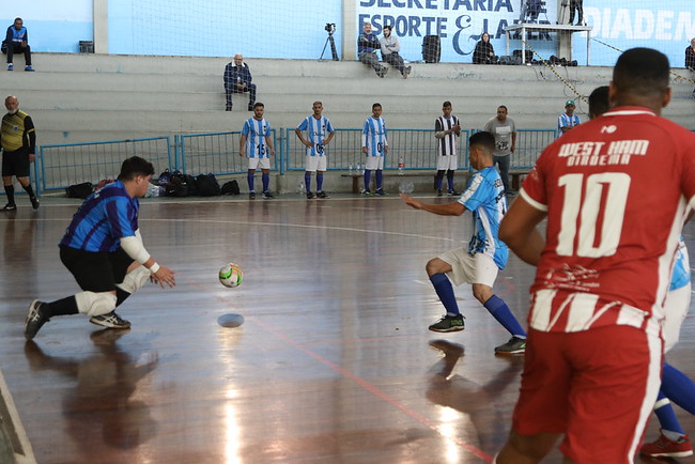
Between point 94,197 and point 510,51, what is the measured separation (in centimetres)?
2415

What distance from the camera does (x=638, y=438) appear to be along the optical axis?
2.48 meters

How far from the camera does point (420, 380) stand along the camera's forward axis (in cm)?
556

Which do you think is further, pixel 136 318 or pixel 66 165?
pixel 66 165

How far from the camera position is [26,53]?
22.2 metres

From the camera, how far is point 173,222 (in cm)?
1442

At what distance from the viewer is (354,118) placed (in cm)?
2235

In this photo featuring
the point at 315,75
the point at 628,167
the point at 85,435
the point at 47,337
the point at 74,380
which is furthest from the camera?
the point at 315,75

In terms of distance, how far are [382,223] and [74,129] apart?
31.4 ft

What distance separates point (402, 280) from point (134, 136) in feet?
44.6

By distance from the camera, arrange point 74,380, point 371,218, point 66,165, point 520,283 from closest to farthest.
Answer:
point 74,380 < point 520,283 < point 371,218 < point 66,165

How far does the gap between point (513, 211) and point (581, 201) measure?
13.4 inches

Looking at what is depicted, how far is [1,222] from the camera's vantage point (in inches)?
561

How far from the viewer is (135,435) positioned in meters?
4.51

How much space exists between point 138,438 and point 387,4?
82.0 ft

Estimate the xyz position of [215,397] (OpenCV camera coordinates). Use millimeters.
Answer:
(-734, 919, 5170)

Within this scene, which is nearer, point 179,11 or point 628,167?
point 628,167

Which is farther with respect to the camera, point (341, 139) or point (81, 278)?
point (341, 139)

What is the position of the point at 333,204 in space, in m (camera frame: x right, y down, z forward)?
(-0.28, -0.53, 17.93)

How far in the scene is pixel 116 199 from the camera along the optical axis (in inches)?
251

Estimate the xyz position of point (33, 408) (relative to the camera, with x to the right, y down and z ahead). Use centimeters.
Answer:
(-166, 94, 493)

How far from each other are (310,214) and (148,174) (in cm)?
936

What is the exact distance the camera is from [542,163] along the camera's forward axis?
279 cm
